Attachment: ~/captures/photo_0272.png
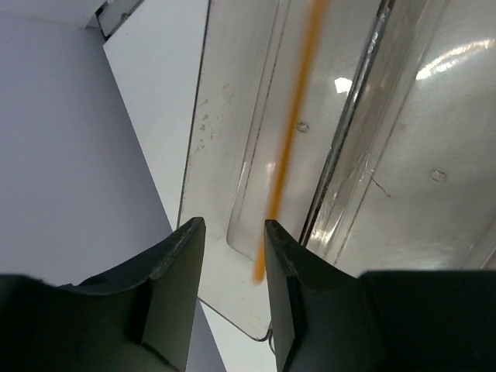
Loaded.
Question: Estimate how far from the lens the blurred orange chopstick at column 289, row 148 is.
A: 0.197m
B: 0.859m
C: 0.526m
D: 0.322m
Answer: A

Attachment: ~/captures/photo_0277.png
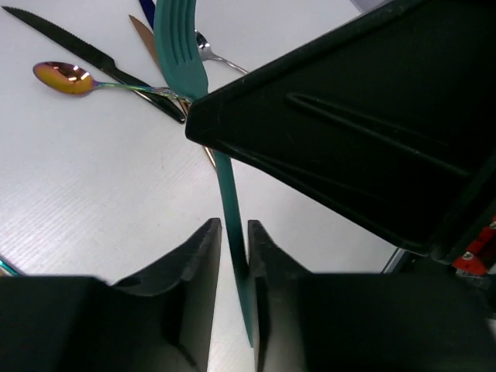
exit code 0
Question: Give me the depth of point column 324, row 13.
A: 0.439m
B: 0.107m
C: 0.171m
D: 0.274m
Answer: A

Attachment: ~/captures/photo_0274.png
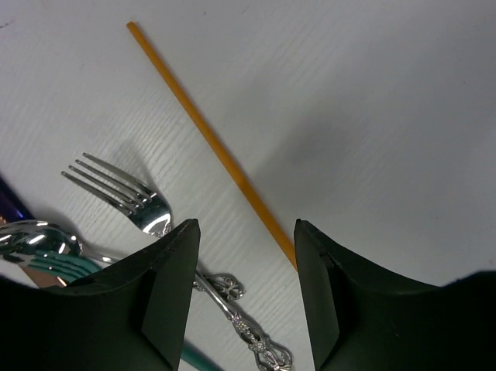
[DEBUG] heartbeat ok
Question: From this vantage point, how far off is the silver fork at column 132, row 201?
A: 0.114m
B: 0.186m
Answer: B

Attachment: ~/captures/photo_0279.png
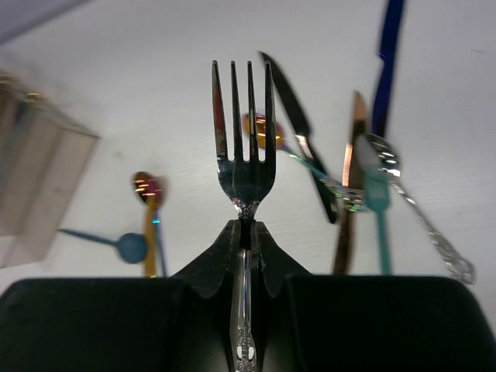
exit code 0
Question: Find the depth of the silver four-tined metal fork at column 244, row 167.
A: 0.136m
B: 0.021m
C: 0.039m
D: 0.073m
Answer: A

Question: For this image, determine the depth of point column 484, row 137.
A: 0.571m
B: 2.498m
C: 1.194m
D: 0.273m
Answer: D

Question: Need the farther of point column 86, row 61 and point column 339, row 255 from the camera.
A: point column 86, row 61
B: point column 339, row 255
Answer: A

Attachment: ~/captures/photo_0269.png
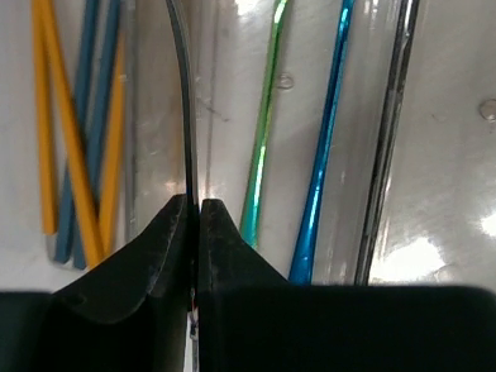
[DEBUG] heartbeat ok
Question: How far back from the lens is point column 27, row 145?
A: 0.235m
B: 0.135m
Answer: A

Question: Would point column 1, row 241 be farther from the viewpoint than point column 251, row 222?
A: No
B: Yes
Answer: B

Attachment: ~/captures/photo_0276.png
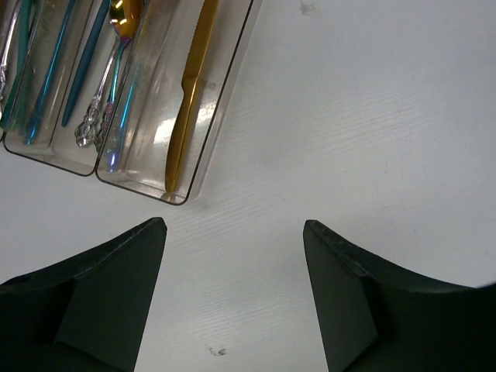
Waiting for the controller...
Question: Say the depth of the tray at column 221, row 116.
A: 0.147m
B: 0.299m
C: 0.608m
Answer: B

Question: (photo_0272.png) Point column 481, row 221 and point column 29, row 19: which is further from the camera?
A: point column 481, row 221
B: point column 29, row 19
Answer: B

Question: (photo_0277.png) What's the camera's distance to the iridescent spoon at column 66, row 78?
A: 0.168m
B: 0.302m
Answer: B

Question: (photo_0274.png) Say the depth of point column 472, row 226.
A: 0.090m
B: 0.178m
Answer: B

